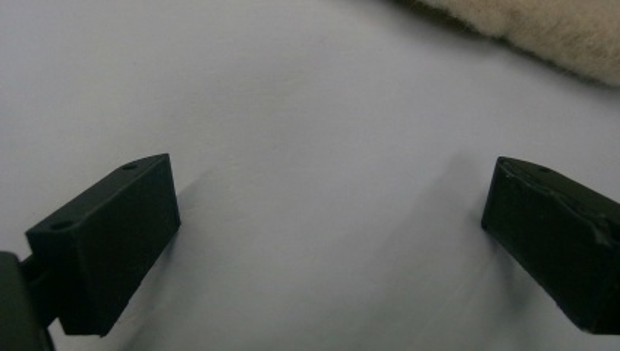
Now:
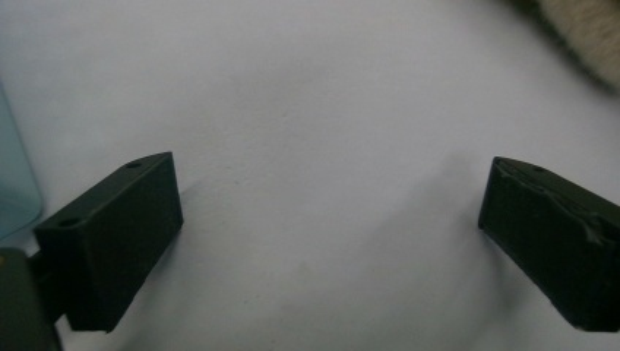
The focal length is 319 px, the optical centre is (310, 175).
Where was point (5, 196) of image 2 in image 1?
out of view
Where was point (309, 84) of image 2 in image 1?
[211, 174]
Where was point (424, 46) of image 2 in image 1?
[346, 106]
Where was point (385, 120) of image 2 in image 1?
[300, 211]
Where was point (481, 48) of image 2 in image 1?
[411, 102]
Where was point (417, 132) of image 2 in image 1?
[338, 222]
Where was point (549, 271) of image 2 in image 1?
on the gripper
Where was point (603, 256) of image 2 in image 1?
on the gripper
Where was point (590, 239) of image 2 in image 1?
on the gripper
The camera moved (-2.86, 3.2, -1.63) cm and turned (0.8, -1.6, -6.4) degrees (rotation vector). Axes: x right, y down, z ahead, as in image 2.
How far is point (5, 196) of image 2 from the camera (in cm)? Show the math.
In image 1: out of view, so can't triangulate
Estimated depth: about 8.9 cm
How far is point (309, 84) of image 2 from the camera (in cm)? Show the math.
In image 1: (211, 174)
Lens distortion: small
Without the rotation = (211, 174) rotated by (-0.8, 1.6, 6.4) degrees = (221, 168)
Parallax in x = 221 - 309 = -88 px
Pixels from centre = 221 - 310 = -89 px
Depth = (focal length * move right - pixels from centre * move ahead) / parallax = (319 * (-2.86) - (-89) * (-1.63)) / (-88) = (-912.34 - 145.07) / (-88) = -1057.41 / (-88) = 12.0 cm
